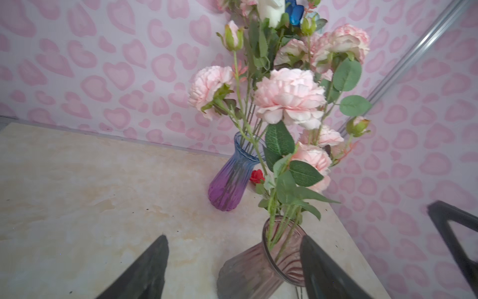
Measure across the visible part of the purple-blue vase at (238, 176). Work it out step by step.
Real size ≈ 8.1 cm
Opposite edges: (222, 167), (248, 181)
Size in pixels = √((248 - 222)² + (181 - 167)²) = 30 px
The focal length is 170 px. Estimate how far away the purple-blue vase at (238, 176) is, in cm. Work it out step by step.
Depth = focal length × real size / size in pixels = 170 × 8.1 / 30 = 45.9 cm
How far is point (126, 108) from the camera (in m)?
0.520
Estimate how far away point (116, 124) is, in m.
0.544
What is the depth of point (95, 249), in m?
0.330
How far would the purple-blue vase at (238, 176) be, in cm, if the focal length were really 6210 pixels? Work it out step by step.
Depth = focal length × real size / size in pixels = 6210 × 8.1 / 30 = 1676.7 cm
